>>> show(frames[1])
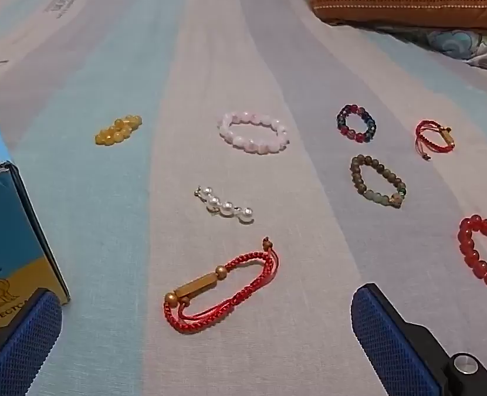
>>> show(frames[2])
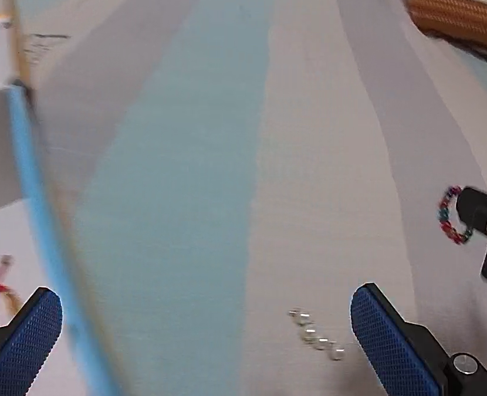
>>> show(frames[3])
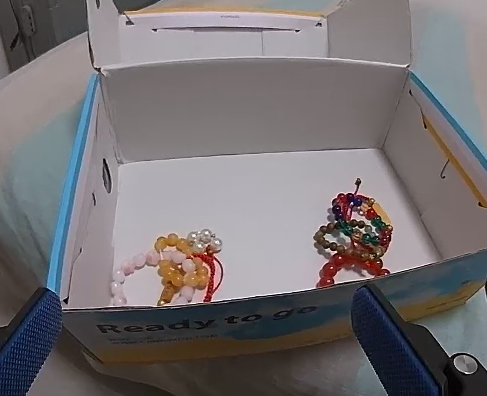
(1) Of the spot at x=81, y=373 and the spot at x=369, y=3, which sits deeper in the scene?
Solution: The spot at x=81, y=373.
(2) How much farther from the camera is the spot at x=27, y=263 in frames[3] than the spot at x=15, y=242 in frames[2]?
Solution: 11.6 centimeters.
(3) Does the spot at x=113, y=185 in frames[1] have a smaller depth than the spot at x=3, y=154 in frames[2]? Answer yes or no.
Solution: No.
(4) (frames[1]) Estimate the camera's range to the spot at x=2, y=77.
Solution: Approx. 47.6 centimeters.
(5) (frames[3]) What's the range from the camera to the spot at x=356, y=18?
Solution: Approx. 46.2 centimeters.
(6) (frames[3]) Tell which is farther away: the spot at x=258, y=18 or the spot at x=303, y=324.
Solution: The spot at x=258, y=18.
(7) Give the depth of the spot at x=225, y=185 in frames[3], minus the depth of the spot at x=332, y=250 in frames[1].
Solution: 11.5 centimeters.
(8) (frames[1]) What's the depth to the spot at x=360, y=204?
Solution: Approx. 30.4 centimeters.
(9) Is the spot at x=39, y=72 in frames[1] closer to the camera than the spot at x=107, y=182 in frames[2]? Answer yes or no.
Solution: No.
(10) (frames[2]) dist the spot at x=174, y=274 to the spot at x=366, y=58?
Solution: Approx. 49.5 centimeters.
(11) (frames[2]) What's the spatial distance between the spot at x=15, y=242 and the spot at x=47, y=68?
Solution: Approx. 30.5 centimeters.
